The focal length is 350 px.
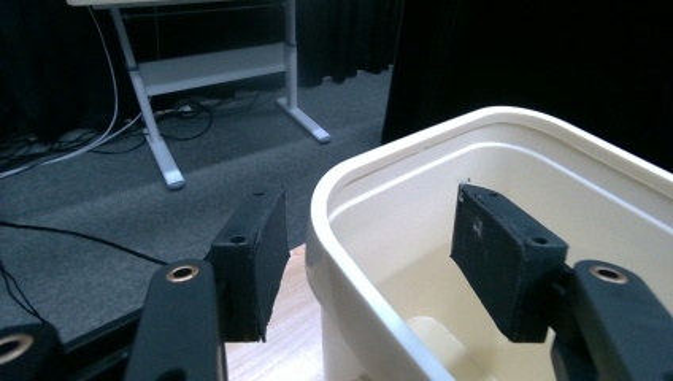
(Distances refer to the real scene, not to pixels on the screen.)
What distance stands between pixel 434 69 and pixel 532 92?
1.235ft

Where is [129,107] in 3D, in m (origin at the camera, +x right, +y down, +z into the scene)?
(-1.013, -0.412, 1.666)

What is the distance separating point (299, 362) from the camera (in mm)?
375

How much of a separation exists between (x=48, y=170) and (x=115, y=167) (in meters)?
0.260

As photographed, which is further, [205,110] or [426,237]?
[205,110]

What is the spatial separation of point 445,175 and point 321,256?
0.119m

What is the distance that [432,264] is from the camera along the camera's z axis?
0.894 ft

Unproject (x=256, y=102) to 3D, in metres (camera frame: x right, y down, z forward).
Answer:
(-0.482, -0.531, 2.048)

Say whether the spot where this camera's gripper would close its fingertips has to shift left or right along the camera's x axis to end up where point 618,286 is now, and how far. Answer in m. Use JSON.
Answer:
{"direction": "right", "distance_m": 0.040}

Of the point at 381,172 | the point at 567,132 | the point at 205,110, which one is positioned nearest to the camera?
the point at 381,172

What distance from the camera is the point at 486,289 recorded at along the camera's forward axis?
8.8 centimetres

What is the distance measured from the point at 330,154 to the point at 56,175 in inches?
47.05

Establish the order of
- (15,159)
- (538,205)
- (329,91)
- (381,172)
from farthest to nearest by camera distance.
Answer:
1. (329,91)
2. (15,159)
3. (538,205)
4. (381,172)

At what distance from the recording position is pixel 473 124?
20.2 centimetres

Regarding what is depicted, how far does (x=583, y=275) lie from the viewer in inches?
2.52

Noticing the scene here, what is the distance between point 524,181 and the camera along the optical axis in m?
0.224

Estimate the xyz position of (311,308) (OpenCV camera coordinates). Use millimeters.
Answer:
(-31, 144, 422)

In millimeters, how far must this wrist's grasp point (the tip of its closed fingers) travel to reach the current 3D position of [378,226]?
83

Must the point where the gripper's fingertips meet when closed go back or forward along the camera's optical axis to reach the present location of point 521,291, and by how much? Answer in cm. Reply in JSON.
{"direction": "back", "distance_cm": 3.9}

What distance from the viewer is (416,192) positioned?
199 mm

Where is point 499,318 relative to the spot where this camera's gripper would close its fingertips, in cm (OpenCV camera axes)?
(2.9, 2.3, -3.2)

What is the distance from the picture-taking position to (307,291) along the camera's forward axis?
0.440 meters

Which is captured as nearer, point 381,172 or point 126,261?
point 381,172

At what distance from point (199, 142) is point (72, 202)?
586 millimetres

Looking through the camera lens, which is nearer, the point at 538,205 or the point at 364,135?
the point at 538,205

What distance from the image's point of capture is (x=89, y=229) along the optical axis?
4.109 ft

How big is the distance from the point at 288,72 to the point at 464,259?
1.882 m
